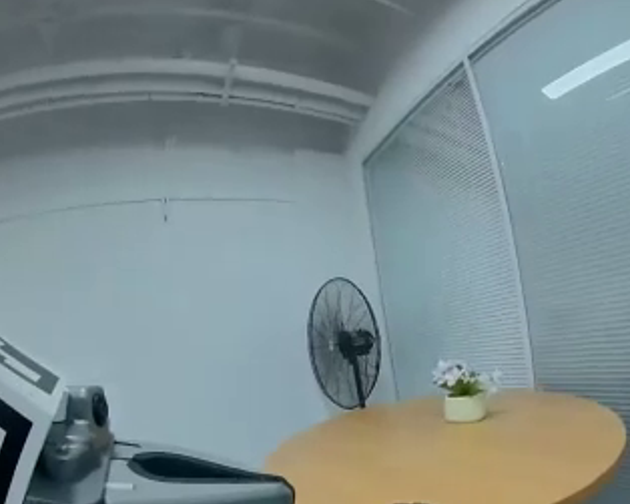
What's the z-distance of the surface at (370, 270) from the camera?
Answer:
2.12m
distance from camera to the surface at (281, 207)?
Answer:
2.27m
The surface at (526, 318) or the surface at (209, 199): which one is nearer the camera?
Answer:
the surface at (526, 318)
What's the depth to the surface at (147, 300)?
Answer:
1.85m
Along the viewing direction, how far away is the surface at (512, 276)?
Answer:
1.07m
